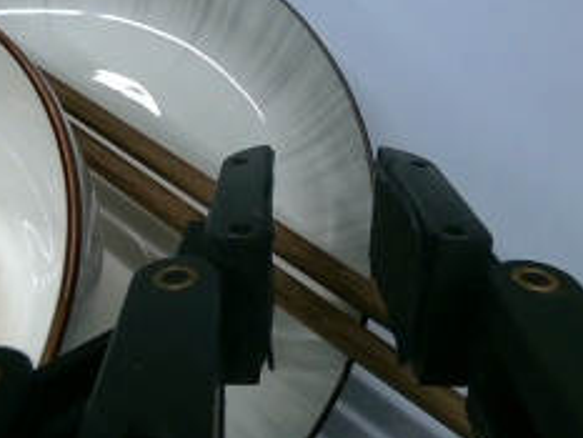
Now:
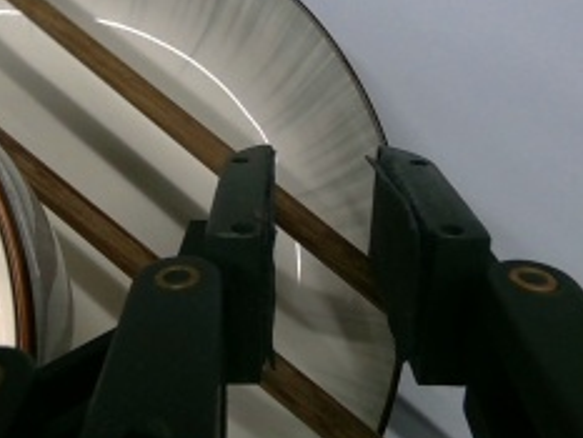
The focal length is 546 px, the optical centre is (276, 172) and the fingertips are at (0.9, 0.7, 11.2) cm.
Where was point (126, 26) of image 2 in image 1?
[131, 21]
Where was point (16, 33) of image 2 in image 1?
[37, 31]
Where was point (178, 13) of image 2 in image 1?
[176, 11]
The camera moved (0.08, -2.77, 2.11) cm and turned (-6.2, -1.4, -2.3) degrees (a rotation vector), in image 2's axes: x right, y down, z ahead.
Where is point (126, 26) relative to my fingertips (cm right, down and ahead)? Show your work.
Same point in image 1: (131, 21)
Lens distortion: small
Without the rotation = (131, 21) rotated by (6.2, 1.4, 2.3) degrees = (148, -49)
Parallax in y = -49 - 26 = -75 px
Pixels from centre = -49 - 172 = -221 px
Depth = (focal length * move down - pixels from centre * move ahead) / parallax = (546 * (-2.77) - (-221) * 2.11) / (-75) = (-1512.42 - (-466.31)) / (-75) = -1046.11 / (-75) = 13.9 cm
Right of the camera = (x - centre x) * depth / focal length = (126 - 276) * 13.9 / 546 = -3.8 cm
Down from the camera = (y - centre y) * depth / focal length = (26 - 172) * 13.9 / 546 = -3.7 cm
Offset = (right, down, depth) - fingertips = (-3.8, -3.7, 13.9) - (0.9, 0.7, 11.2) = (-4.7, -4.4, 2.7) cm
Would closing now pinch that exact spot? no
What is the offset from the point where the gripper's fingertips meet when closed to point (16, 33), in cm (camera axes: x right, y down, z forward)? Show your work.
Same point in image 1: (37, 31)
Lens distortion: small
Without the rotation = (37, 31) rotated by (6.2, 1.4, 2.3) degrees = (52, -42)
Parallax in y = -42 - 33 = -75 px
Pixels from centre = -42 - 172 = -214 px
Depth = (focal length * move down - pixels from centre * move ahead) / parallax = (546 * (-2.77) - (-214) * 2.11) / (-75) = (-1512.42 - (-451.54)) / (-75) = -1060.88 / (-75) = 14.1 cm
Right of the camera = (x - centre x) * depth / focal length = (16 - 276) * 14.1 / 546 = -6.7 cm
Down from the camera = (y - centre y) * depth / focal length = (33 - 172) * 14.1 / 546 = -3.6 cm
Offset = (right, down, depth) - fingertips = (-6.7, -3.6, 14.1) - (0.9, 0.7, 11.2) = (-7.6, -4.3, 2.9) cm
Would closing now pinch that exact spot? no
